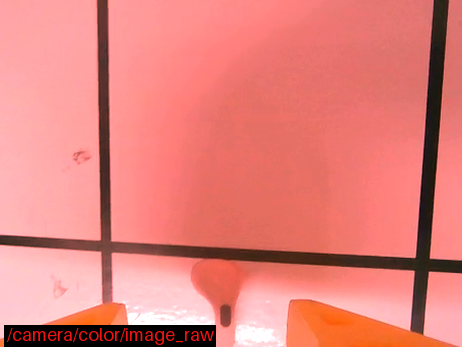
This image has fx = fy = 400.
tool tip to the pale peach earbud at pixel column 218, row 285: 3cm
